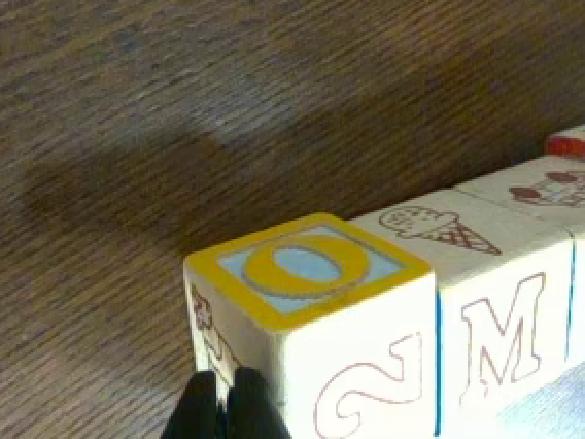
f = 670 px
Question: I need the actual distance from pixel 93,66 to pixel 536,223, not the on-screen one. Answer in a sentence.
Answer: The straight-line distance between pixel 93,66 and pixel 536,223 is 8.1cm.

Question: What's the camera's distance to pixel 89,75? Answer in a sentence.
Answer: The camera sees pixel 89,75 at a depth of 9.6cm.

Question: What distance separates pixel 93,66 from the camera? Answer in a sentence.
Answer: Measured from the camera, pixel 93,66 is 9.5cm away.

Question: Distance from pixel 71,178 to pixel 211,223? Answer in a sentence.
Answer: The segment joining pixel 211,223 and pixel 71,178 has a length of 2.6cm.

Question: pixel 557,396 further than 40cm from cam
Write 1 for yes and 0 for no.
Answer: 0

